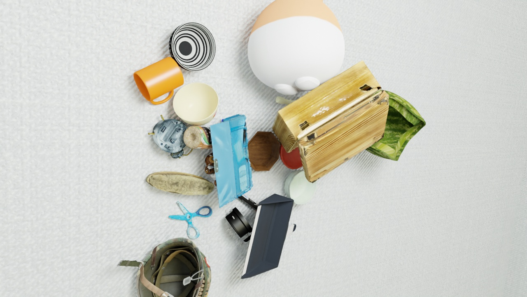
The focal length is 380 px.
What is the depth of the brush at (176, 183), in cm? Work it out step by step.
Edge pixels: (146, 177), (214, 189)
True span across the line of sight: about 18.7 cm
Apparent span = sqrt((214 - 146)^2 + (189 - 177)^2) = 69 px
Distance from the camera = focal length * true span / apparent span = 380 * 18.7 / 69 = 103.0 cm
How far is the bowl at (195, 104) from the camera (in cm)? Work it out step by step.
Edge pixels: (172, 103), (218, 103)
True span across the line of sight: about 12.3 cm
Apparent span = 218 - 172 = 46 px
Distance from the camera = focal length * true span / apparent span = 380 * 12.3 / 46 = 101.6 cm
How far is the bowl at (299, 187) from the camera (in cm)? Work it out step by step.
Edge pixels: (287, 176), (311, 199)
True span across the line of sight: about 10.9 cm
Apparent span = sqrt((311 - 287)^2 + (199 - 176)^2) = 33 px
Distance from the camera = focal length * true span / apparent span = 380 * 10.9 / 33 = 125.5 cm
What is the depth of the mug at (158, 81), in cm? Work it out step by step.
Edge pixels: (140, 91), (181, 72)
True span across the line of sight: about 11.6 cm
Apparent span = sqrt((181 - 140)^2 + (91 - 72)^2) = 45 px
Distance from the camera = focal length * true span / apparent span = 380 * 11.6 / 45 = 98.0 cm
